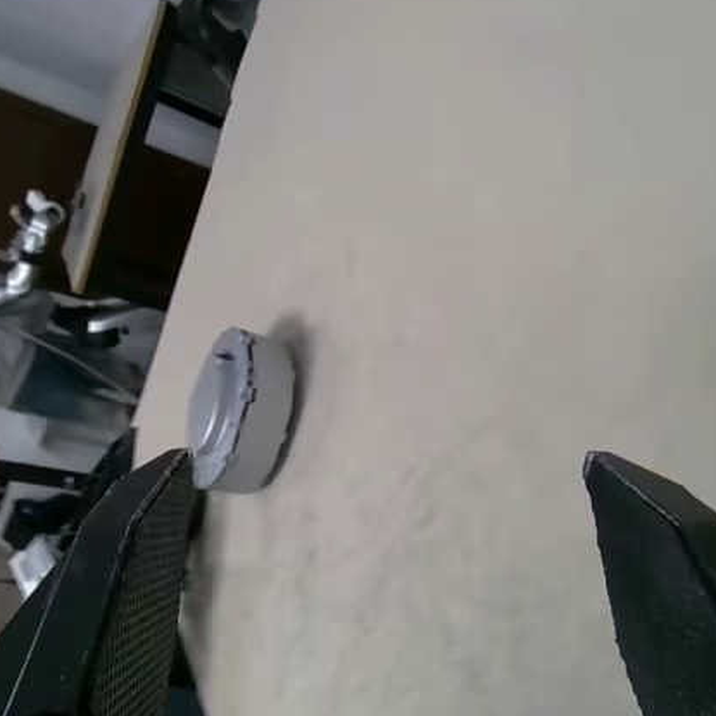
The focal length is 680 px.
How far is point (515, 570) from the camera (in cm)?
18.6
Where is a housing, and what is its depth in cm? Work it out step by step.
Position in the image: (235, 409)
Opposite edges: (224, 490), (255, 333)
Size in pixels = sqrt((255 - 224)^2 + (490 - 333)^2) = 160 px
Physical size ≈ 8.3 cm
Depth = focal length * physical size / size in pixels = 680 * 8.3 / 160 = 35.3 cm
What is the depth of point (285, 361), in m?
0.354
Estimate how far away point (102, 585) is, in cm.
7.2
